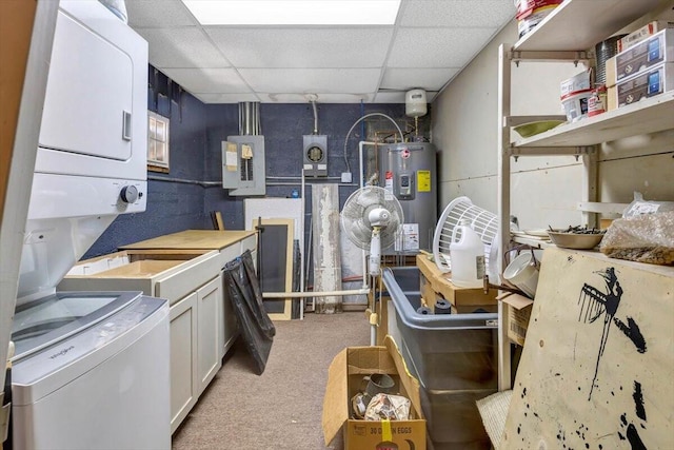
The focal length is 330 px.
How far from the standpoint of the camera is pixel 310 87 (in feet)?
10.7

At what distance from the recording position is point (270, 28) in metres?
2.15

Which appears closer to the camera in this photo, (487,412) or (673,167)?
(673,167)

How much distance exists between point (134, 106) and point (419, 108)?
274 cm

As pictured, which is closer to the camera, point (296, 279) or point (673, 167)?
point (673, 167)

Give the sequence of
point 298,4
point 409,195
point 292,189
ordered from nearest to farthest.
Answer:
1. point 298,4
2. point 409,195
3. point 292,189

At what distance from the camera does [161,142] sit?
285 cm

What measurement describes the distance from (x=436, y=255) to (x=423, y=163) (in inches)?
66.0

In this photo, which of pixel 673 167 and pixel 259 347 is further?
pixel 259 347

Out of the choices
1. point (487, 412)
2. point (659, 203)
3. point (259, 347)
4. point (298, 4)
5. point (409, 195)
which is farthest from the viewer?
point (409, 195)

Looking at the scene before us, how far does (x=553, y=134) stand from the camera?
1.01 metres

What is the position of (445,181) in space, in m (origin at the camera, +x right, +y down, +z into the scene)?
(1.09, -0.43, 3.35)

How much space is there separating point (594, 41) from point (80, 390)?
6.09ft

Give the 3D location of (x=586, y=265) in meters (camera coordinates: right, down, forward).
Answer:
(0.65, 0.10, 0.87)

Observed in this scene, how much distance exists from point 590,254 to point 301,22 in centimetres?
200

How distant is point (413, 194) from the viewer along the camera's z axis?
10.6ft

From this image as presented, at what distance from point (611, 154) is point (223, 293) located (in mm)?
2367

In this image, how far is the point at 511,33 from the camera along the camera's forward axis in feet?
6.64

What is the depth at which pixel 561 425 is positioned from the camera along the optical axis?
2.74 ft

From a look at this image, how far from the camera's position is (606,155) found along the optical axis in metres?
1.26

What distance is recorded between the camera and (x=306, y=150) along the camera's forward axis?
376 cm

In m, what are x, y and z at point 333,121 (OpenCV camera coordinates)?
(-0.04, -1.19, 3.87)

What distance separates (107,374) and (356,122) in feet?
11.2
